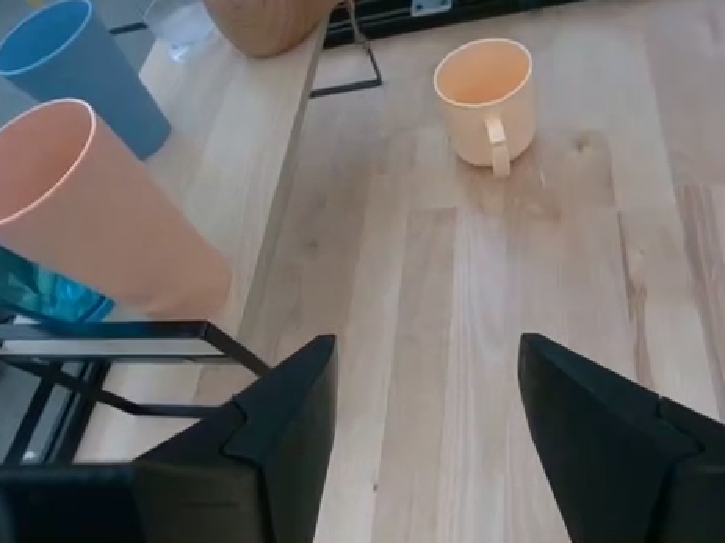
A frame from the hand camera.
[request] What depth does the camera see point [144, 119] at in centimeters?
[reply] around 41.8 cm
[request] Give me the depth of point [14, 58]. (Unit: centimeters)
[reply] around 37.3 cm
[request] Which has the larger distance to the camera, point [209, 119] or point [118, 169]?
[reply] point [209, 119]
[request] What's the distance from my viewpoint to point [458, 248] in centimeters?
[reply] around 46.3 cm
